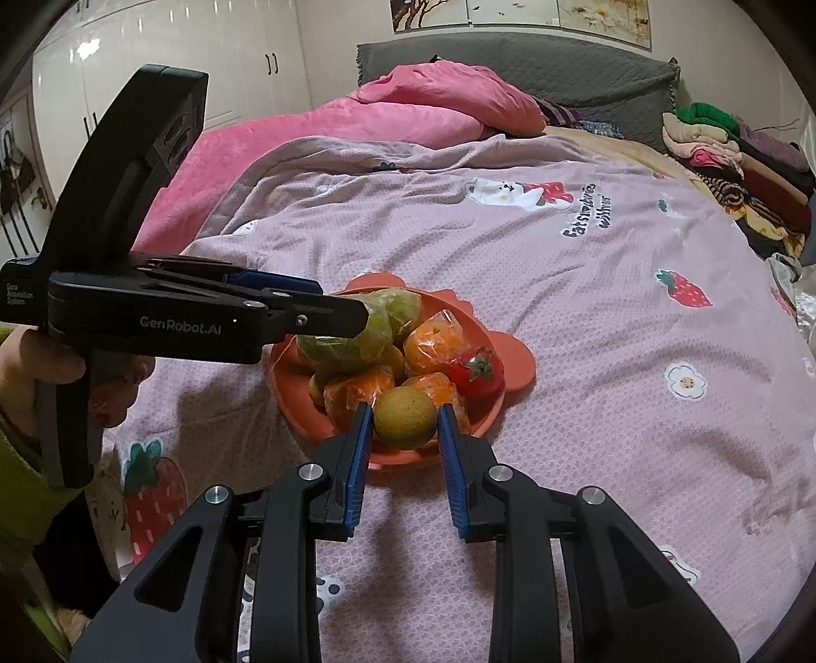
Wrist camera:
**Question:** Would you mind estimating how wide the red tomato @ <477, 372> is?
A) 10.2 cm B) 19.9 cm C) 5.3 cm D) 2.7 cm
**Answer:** D

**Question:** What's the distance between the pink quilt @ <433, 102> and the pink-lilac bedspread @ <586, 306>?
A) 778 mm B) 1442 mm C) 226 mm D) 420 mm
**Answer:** A

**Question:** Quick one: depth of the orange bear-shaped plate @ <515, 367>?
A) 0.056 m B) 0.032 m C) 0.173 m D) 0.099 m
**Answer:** C

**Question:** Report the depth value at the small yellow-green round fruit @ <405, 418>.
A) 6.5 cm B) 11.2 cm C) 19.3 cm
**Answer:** B

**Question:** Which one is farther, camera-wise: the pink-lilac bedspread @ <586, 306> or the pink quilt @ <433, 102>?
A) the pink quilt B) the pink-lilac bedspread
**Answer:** A

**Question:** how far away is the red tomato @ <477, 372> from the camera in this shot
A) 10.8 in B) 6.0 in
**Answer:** B

